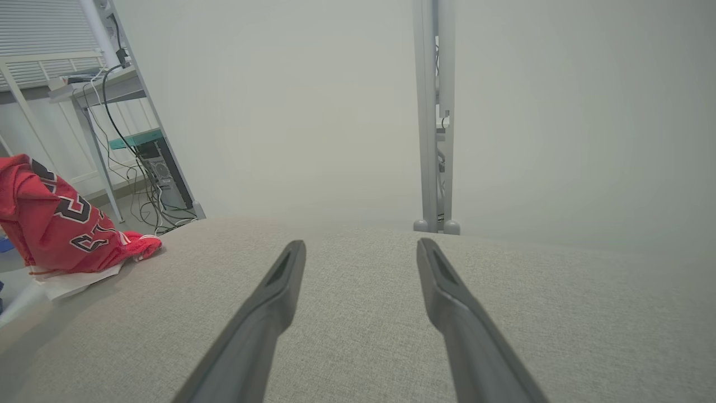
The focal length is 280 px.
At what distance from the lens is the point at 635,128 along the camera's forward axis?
1.452 feet

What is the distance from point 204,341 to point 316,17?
65.4cm

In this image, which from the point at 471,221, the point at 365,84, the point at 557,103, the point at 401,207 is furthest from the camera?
the point at 401,207

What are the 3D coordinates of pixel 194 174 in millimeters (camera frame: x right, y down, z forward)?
(-636, -194, 1074)

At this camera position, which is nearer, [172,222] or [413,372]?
[413,372]

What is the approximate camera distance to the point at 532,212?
59.0 cm

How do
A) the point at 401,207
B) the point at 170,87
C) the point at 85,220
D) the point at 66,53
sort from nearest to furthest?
the point at 85,220
the point at 401,207
the point at 170,87
the point at 66,53

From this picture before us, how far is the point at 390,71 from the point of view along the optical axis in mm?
578

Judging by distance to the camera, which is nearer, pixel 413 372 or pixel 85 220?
pixel 413 372

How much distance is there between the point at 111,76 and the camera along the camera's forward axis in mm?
1008

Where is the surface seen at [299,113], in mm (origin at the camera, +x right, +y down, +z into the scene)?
(-153, -293, 727)

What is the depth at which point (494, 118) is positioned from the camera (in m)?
0.542

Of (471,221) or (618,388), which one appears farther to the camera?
(471,221)

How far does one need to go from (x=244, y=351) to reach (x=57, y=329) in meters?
0.461

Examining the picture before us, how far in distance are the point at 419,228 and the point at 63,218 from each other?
2.197ft

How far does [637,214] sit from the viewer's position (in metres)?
0.495

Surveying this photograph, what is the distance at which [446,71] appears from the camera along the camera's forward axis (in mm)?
542

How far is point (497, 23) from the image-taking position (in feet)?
1.536

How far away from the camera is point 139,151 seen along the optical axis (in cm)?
159.0

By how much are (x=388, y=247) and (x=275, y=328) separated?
1.057 feet

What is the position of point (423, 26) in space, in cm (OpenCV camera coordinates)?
(12.6, -37.8, 51.8)

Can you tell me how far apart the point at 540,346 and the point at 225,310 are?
310 millimetres

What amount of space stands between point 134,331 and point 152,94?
38.76 inches
